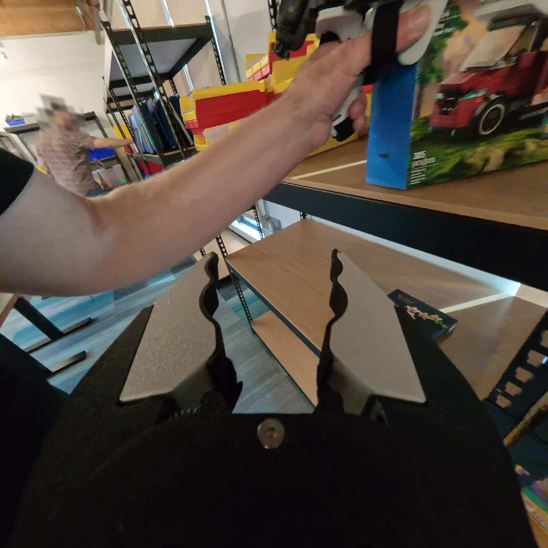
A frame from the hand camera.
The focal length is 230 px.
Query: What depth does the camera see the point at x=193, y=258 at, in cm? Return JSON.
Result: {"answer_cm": 282.4}
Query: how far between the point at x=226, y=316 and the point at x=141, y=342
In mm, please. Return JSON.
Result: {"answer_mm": 1893}
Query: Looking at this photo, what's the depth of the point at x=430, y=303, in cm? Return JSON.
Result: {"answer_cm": 78.5}
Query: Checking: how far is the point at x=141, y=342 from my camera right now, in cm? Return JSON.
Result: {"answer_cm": 7.4}
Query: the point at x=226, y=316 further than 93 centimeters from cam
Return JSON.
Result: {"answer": true}
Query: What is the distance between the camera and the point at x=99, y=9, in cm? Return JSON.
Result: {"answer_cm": 302.4}
